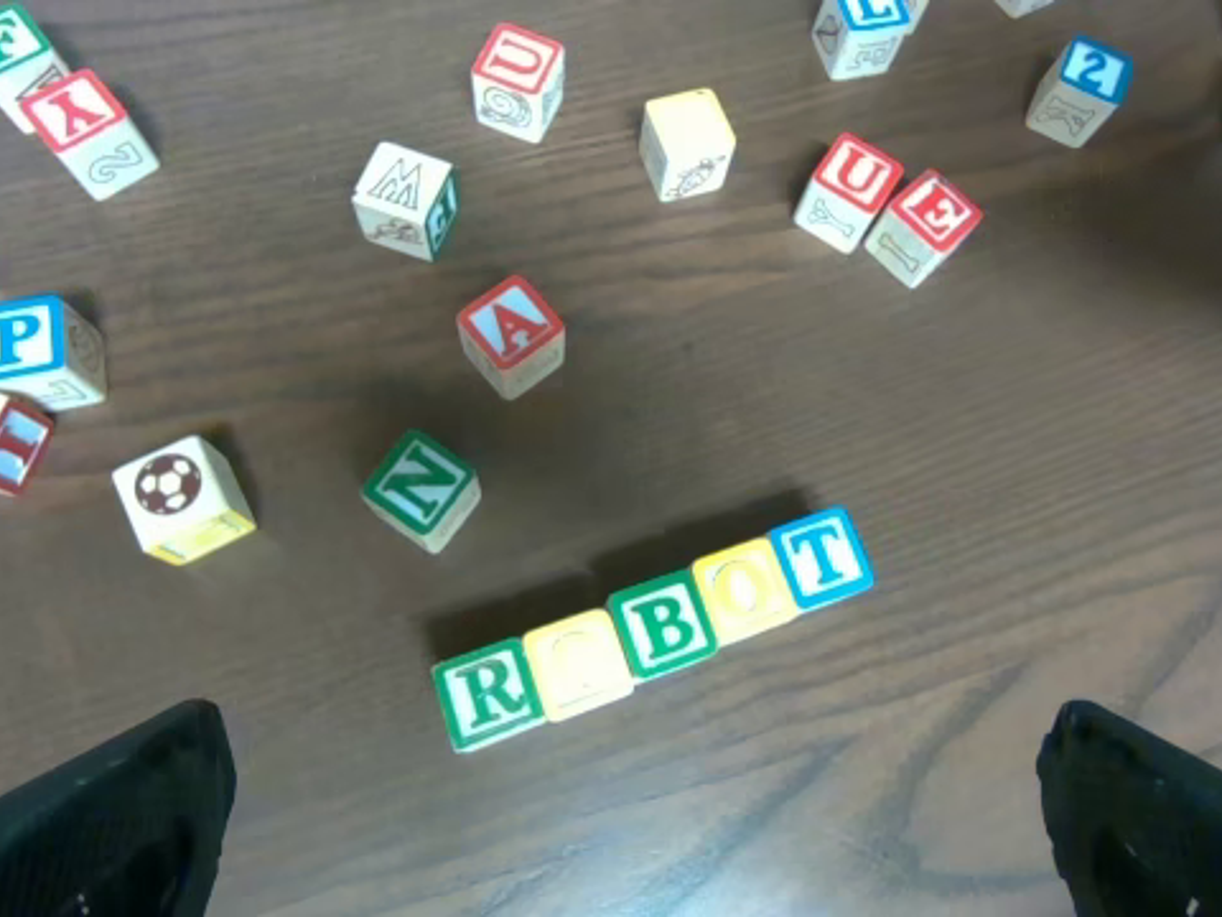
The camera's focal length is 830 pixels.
If a flashlight at the blue-lettered cube at pixel 31,340 were aimed straight at the pale yellow-faced cube at pixel 688,141, which way across the photo would its beam point, left or right?
=> right
If the picture were mirrored vertically, on which side of the blue-lettered cube at pixel 31,340 would the pale yellow-faced cube at pixel 688,141 show up, right or left?
=> right
